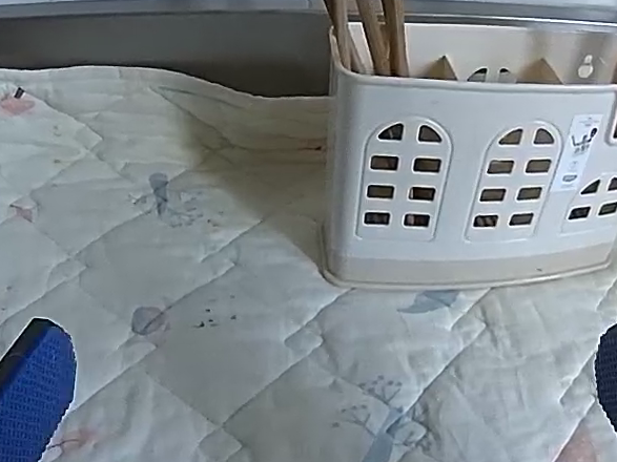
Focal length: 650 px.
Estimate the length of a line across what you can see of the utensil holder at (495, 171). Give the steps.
Actual size ≈ 15.5 cm
Edges: (488, 285), (495, 26)
Apparent size = √((495 - 488)² + (285 - 26)²) = 259 px
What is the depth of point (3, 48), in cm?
42.7
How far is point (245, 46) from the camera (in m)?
0.443
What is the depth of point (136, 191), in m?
0.436
